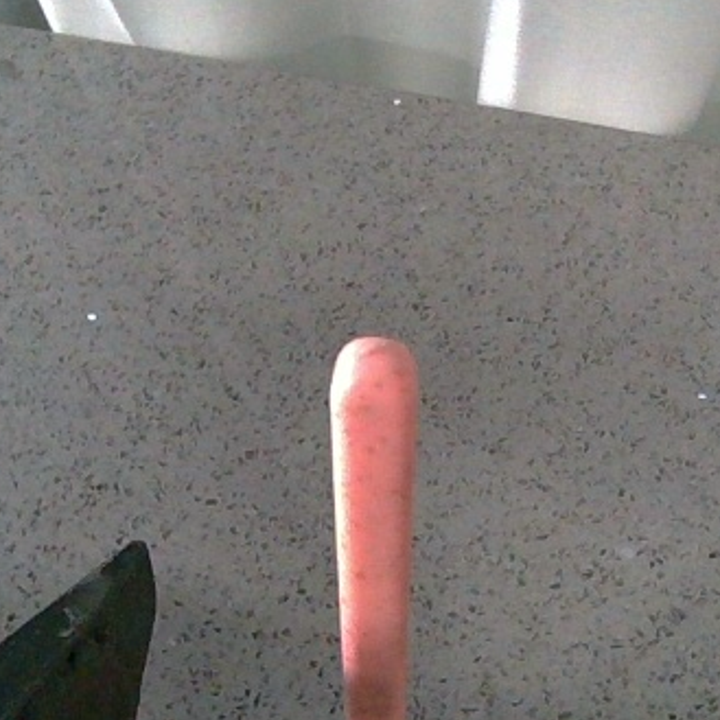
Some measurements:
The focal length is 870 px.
> Could you estimate how far the chopstick is from the camera? Tell me briefly.
8 centimetres.
